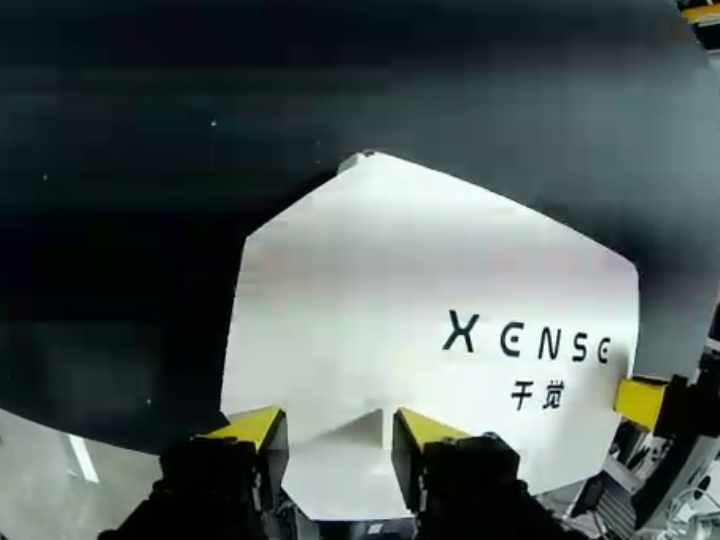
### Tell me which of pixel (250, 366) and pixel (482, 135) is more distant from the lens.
Pixel (482, 135) is further away.

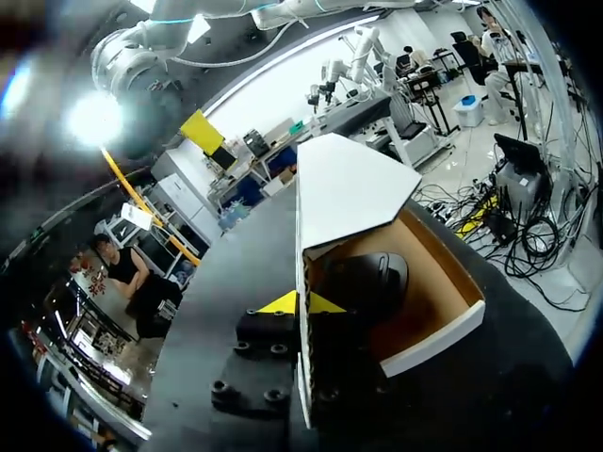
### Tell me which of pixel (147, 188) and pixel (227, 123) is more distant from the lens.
Pixel (227, 123) is further away.

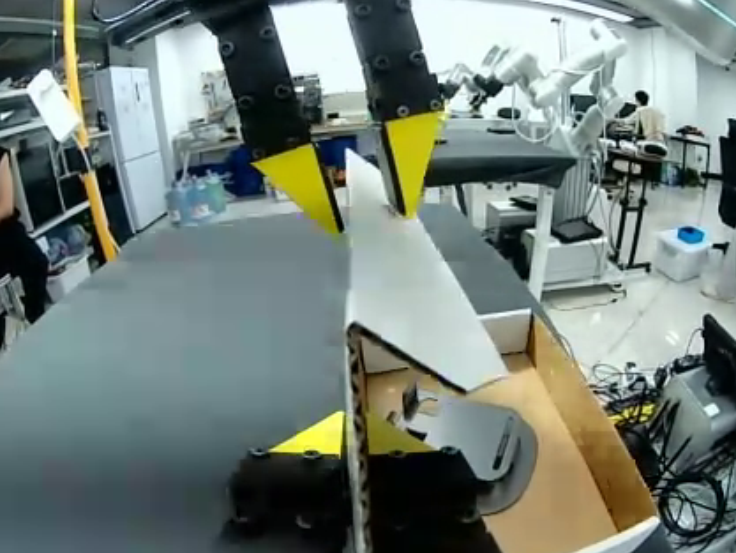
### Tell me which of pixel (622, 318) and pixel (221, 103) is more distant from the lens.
Pixel (221, 103) is further away.

